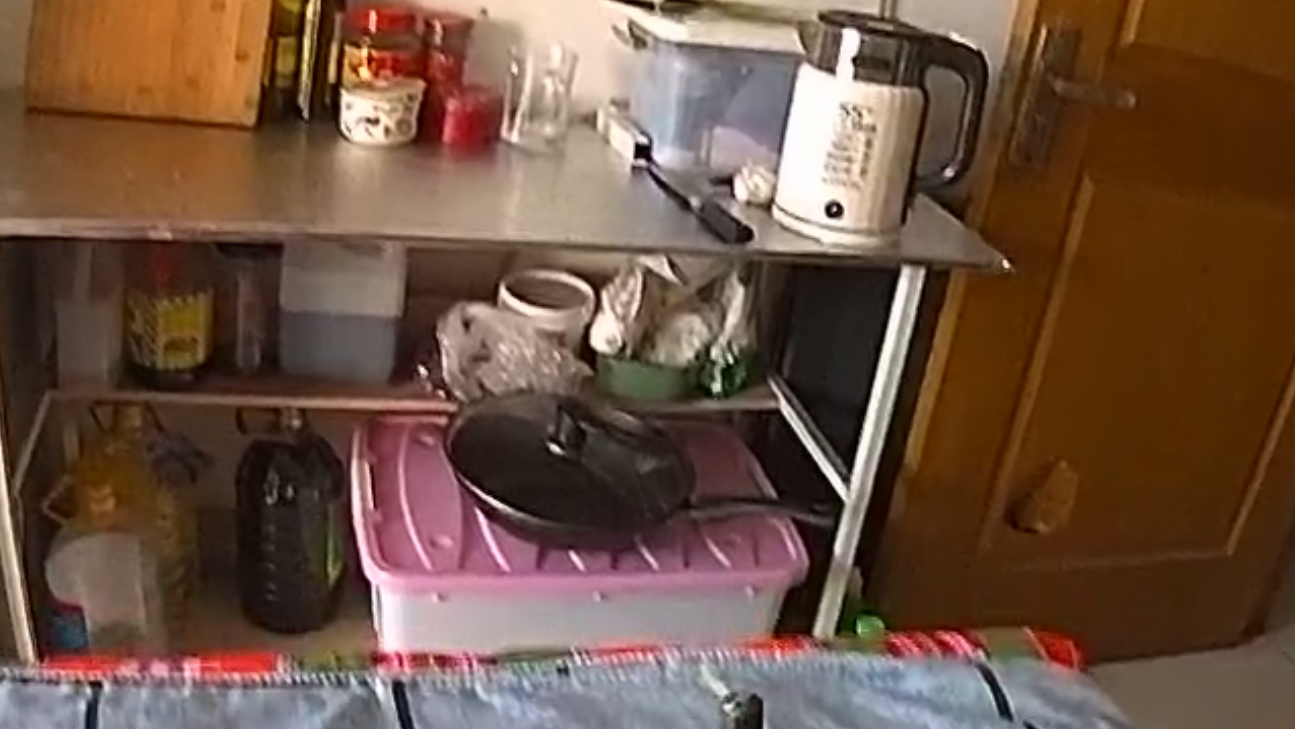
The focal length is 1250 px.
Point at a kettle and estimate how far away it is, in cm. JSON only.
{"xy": [859, 110], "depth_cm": 127.4}
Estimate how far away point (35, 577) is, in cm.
130.2
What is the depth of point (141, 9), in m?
1.309
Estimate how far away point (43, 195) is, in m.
1.094
